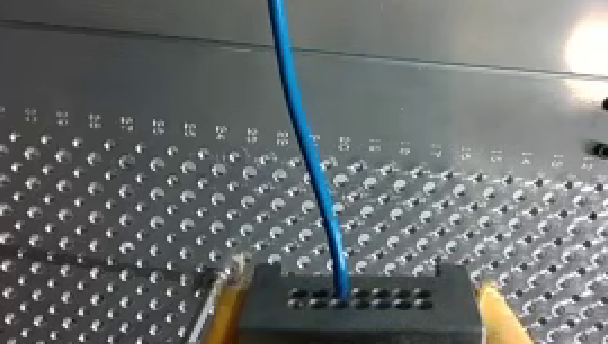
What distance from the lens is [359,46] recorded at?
1.393 feet

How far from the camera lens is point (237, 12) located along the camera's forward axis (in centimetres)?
42.4

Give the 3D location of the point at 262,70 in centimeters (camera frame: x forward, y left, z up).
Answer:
(43.2, 2.6, 6.3)

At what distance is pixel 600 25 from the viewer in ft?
1.354

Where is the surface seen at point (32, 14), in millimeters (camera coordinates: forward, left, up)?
(433, 164, 95)

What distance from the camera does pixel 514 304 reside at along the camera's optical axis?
46.1 cm

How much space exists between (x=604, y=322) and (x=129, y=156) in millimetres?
345

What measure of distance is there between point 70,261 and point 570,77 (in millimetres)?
352

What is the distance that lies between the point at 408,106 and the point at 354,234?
0.093m

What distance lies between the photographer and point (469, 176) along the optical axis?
0.441 metres

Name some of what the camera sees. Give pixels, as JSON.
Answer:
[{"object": "connector", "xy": [359, 311]}]

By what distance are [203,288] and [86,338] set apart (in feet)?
0.305

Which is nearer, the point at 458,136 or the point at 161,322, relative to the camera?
the point at 458,136

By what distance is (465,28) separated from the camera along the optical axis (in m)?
0.418

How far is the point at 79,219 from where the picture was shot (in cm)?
46.4

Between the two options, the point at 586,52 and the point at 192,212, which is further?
the point at 192,212

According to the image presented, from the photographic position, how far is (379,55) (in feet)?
1.397
